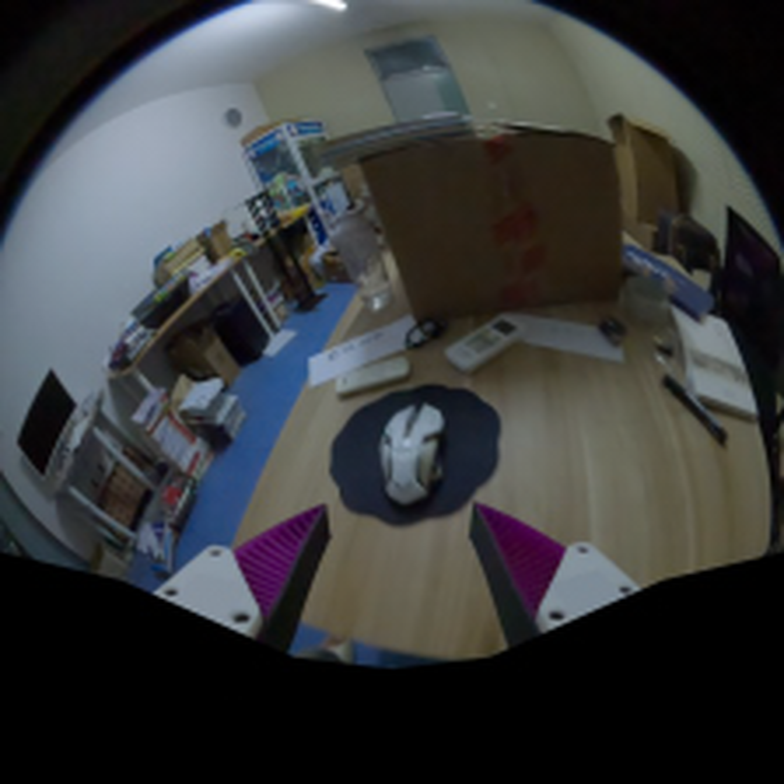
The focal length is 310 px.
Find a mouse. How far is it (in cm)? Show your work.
Pixel: (411, 435)
Edge pixels: (383, 453), (435, 453)
Size in the image = 435 − 383 = 52 px
Real size ≈ 5.5 cm
Depth = focal length × real size / size in the image = 310 × 5.5 / 52 = 32.8 cm
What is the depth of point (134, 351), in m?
1.192
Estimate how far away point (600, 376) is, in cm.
35.0
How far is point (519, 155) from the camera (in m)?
0.305
